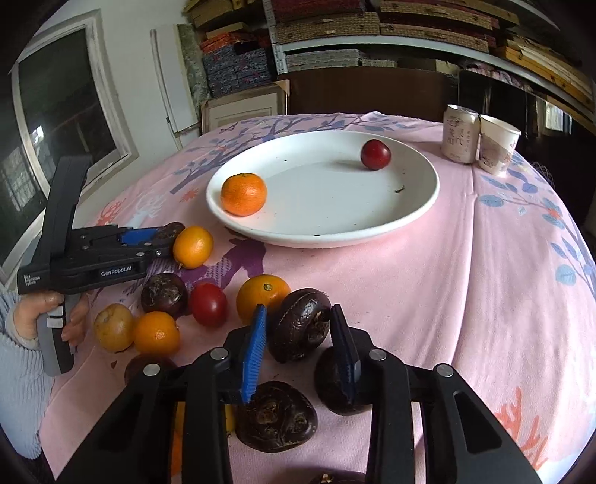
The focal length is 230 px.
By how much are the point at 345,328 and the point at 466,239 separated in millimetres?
161

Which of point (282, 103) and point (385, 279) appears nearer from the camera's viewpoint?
point (385, 279)

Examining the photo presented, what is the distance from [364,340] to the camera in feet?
0.290

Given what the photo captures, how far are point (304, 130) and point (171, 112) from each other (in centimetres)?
122.3

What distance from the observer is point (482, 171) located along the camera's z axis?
0.253 meters

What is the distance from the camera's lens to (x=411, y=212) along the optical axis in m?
0.166

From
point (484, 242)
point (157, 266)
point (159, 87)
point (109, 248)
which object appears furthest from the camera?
point (159, 87)

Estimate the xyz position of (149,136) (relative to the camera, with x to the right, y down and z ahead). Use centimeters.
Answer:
(-90.7, -71.1, 103.8)

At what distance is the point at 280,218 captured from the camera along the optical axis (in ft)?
0.720

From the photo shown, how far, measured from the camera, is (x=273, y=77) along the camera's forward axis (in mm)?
1053

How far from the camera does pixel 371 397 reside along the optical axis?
0.211 ft

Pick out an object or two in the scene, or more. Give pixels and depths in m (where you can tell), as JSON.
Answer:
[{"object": "tomato", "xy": [209, 303], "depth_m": 0.144}, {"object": "can", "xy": [460, 133], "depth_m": 0.248}, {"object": "orange", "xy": [263, 298], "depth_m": 0.127}, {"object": "paper cup", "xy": [497, 143]}]

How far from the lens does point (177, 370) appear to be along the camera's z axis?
0.236 feet

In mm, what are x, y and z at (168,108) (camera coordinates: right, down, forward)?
(-829, -916, 1056)

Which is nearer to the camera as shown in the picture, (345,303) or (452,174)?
(345,303)

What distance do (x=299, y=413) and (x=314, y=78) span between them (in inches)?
50.52

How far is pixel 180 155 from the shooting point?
1.579 ft
